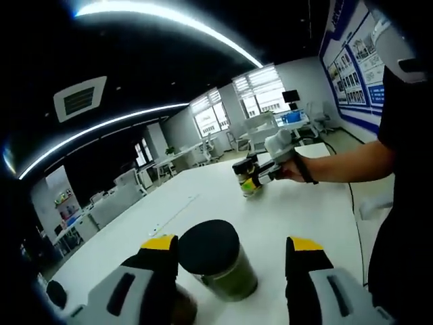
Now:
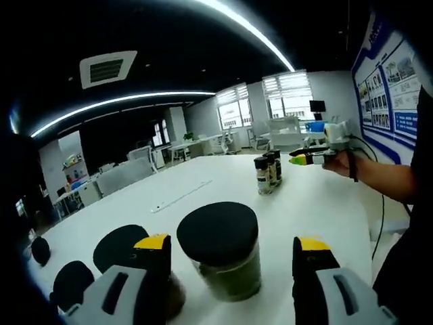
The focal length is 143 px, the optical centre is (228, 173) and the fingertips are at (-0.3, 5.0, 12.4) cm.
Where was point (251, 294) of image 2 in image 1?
[249, 293]
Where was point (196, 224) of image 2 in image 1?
[190, 243]
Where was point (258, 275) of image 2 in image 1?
[251, 275]
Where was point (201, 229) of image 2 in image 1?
[195, 247]
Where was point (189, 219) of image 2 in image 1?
[183, 240]
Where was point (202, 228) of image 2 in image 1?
[196, 245]
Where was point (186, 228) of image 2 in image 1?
[183, 248]
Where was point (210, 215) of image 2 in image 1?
[200, 233]
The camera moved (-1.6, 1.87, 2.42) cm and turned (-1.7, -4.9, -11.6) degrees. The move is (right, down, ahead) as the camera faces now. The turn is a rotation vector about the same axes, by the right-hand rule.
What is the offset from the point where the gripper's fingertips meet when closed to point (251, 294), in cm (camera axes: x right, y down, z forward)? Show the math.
Match in image 1: (249, 293)
Lens distortion: too large to triangulate
Depth by eye ~ 13.8 cm
Right of the camera ~ 3.1 cm
Down from the camera ~ 16.2 cm
Offset = (right, down, depth) - fingertips = (3.1, 16.2, 13.8) - (-0.3, 5.0, 12.4) = (3.4, 11.2, 1.4) cm
Would the fingertips close on that exact spot? no
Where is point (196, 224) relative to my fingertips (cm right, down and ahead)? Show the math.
Match in image 1: (190, 243)
Lens distortion: too large to triangulate
Depth by eye ~ 13.9 cm
Right of the camera ~ -3.3 cm
Down from the camera ~ 5.2 cm
Offset = (right, down, depth) - fingertips = (-3.3, 5.2, 13.9) - (-0.3, 5.0, 12.4) = (-3.0, 0.2, 1.5) cm
Would the fingertips close on that exact spot? maybe
